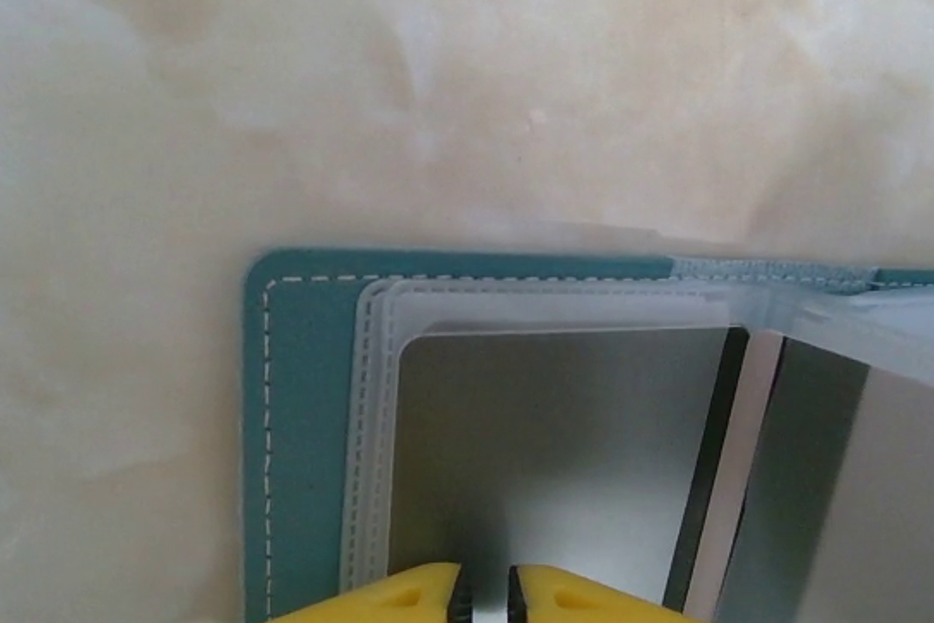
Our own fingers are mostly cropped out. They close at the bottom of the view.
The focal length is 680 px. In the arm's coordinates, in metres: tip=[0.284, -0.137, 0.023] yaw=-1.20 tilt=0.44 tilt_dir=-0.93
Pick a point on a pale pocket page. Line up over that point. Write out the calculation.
Pale pocket page: pixel (544, 429)
Going straight down, the gripper lands at: (475, 576)
Offset right in the picture ≈ 0.011 m
Offset up in the picture ≈ 0.022 m
Picture right, in the arm's axes = (cos(yaw), sin(yaw)) = (cos(-1.20), sin(-1.20)) = (0.362, -0.932)
Picture up, in the arm's axes = (-sin(yaw), cos(yaw)) = (0.932, 0.362)
Move = offset right × picture right + offset up × picture up = 0.011 × (0.362, -0.932) + 0.022 × (0.932, 0.362) = (0.024, -0.002) m
Target = tip + move = (0.284, -0.137) + (0.024, -0.002) = (0.308, -0.139) m
Length of the move = √(0.024² + (-0.002)²) = 0.024 m
Lined up before moving (within 0.02 m)? 0.024 ≥ 0.02, so no
